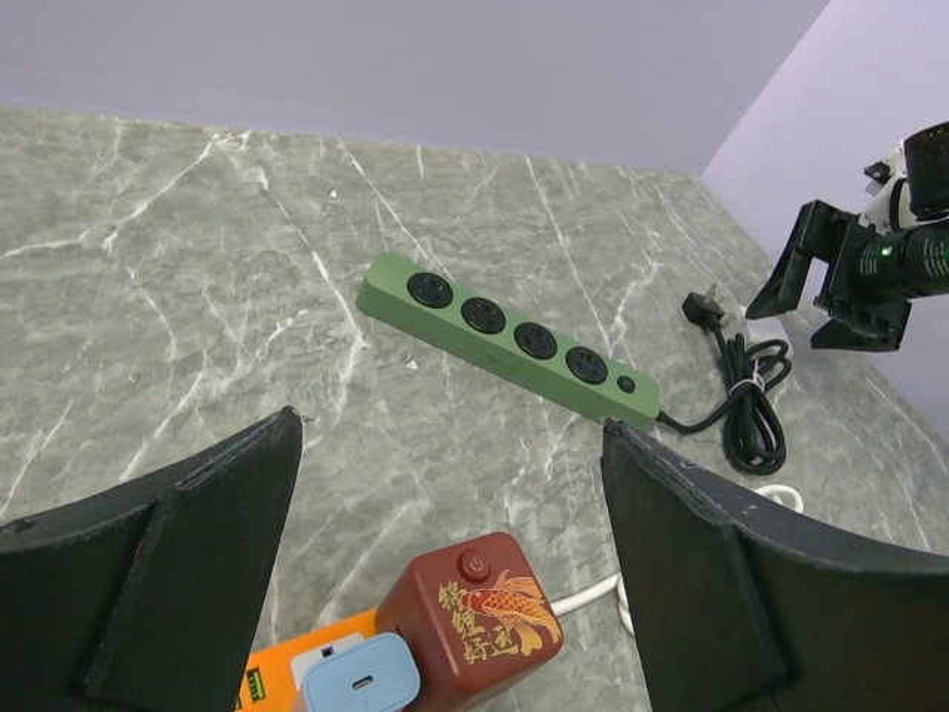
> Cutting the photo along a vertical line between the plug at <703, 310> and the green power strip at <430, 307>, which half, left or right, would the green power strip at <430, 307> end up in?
left
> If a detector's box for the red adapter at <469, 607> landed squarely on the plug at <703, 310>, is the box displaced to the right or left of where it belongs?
right
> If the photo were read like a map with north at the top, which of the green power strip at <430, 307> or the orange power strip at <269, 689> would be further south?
the orange power strip
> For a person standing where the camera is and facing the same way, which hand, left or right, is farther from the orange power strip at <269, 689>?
right
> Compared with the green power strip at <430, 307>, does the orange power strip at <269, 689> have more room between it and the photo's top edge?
yes
